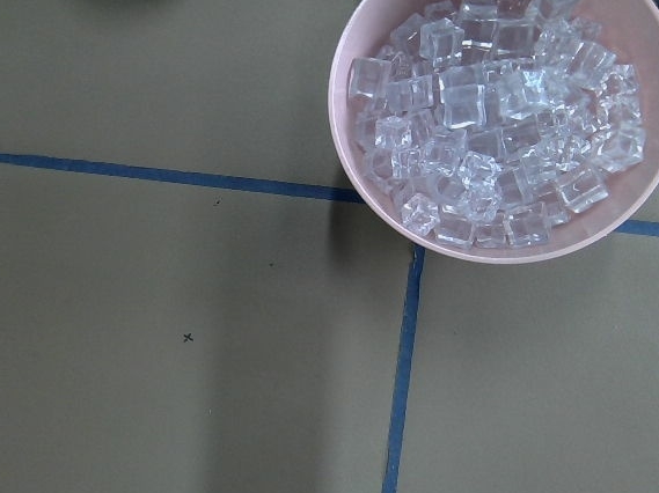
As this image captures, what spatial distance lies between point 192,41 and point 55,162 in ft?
0.50

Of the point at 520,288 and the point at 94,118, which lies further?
the point at 94,118

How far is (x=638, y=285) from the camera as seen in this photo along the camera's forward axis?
397 millimetres

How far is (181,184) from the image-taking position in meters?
0.43

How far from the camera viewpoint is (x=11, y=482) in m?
0.41

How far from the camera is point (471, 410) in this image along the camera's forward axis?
15.60 inches

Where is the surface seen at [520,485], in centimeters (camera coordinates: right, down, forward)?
(13.9, 17.4, 38.8)

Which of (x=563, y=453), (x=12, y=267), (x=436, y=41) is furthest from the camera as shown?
(x=12, y=267)

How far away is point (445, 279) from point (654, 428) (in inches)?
7.16

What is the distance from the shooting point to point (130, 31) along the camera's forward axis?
0.45 m

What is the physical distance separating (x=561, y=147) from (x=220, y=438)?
31.9 cm

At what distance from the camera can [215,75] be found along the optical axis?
1.434ft

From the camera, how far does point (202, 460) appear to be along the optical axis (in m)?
0.41

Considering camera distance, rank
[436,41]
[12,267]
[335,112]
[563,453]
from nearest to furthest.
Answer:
[335,112], [436,41], [563,453], [12,267]

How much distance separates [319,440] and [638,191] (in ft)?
0.90

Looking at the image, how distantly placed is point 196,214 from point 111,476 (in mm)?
215

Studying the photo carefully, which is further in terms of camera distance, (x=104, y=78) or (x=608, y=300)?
(x=104, y=78)

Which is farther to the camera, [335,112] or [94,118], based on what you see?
[94,118]

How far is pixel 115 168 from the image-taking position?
43.5 cm

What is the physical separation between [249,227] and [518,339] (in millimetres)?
221

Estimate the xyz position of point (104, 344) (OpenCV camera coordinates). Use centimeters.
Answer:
(-17.9, 7.8, 42.1)

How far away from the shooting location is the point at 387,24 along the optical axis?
0.36m

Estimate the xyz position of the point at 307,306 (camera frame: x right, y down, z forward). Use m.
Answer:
(-0.017, 0.046, 0.412)
